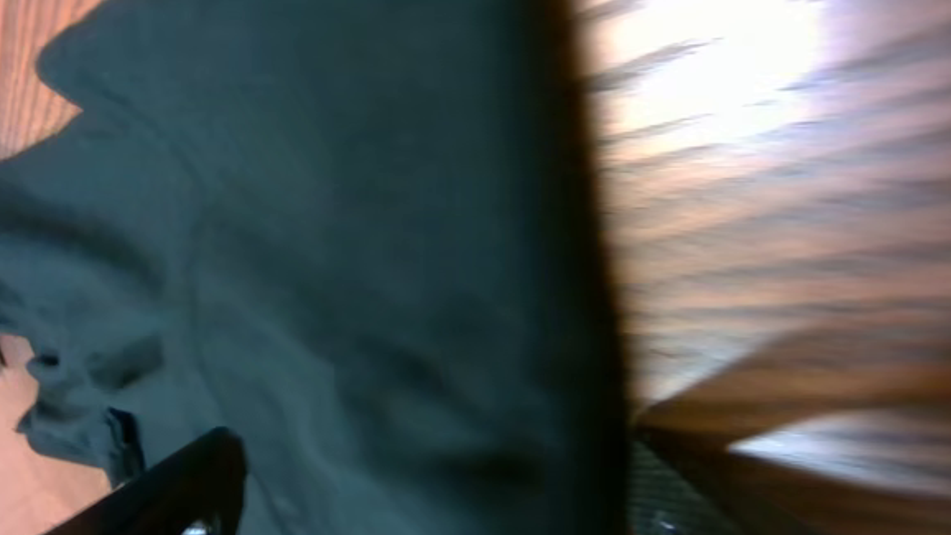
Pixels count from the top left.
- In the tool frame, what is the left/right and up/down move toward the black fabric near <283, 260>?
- 4.1 centimetres to the left and 1.2 centimetres up in the gripper's frame.
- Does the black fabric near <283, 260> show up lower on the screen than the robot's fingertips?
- No.
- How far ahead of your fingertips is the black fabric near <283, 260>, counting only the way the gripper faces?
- 5.8 centimetres more.
